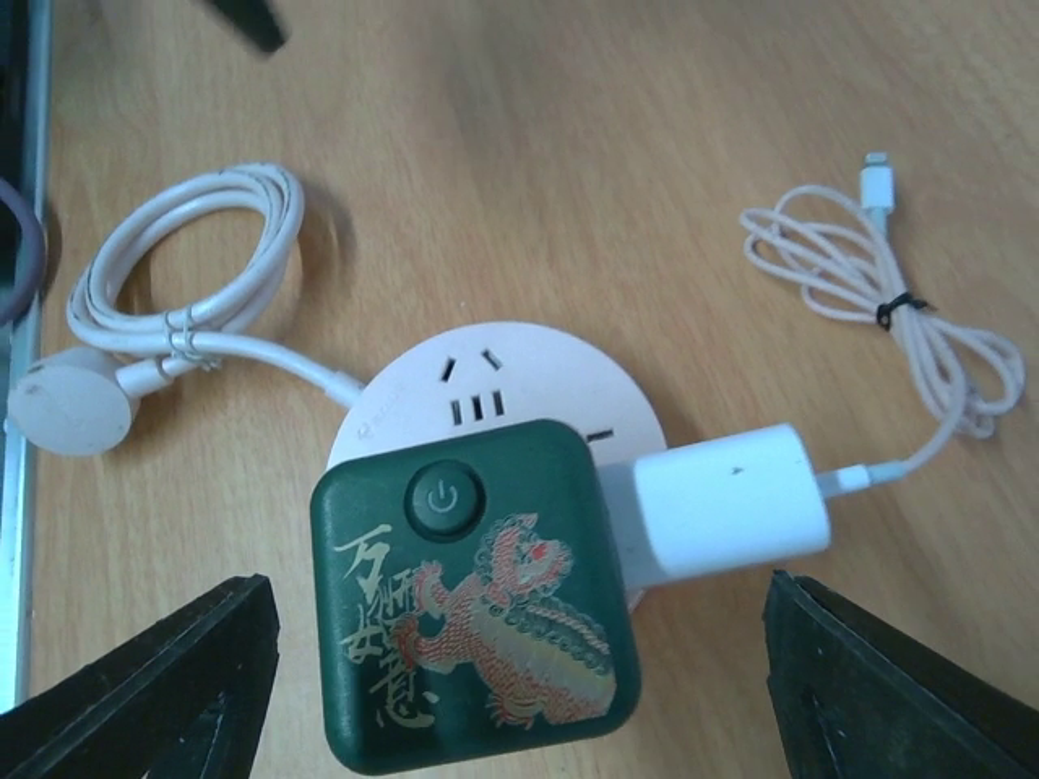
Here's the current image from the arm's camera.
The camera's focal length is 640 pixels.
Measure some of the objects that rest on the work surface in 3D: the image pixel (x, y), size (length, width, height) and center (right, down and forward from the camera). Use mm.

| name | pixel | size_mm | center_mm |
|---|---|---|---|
| white charging cable | [844, 275] | [114, 77, 27] | [112, -17, 191] |
| white coiled power cord | [83, 400] | [115, 115, 34] | [-119, -38, 236] |

